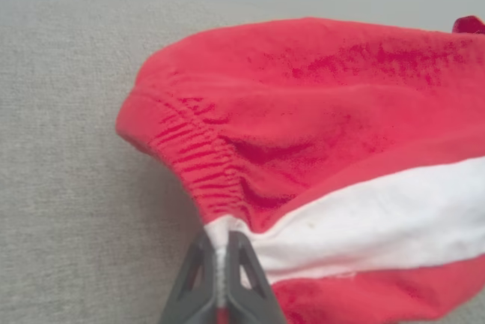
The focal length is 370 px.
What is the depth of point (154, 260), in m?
0.14
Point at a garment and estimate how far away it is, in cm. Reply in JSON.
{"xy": [385, 183], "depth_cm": 13.0}
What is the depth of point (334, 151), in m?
0.15
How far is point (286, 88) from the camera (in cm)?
16.9
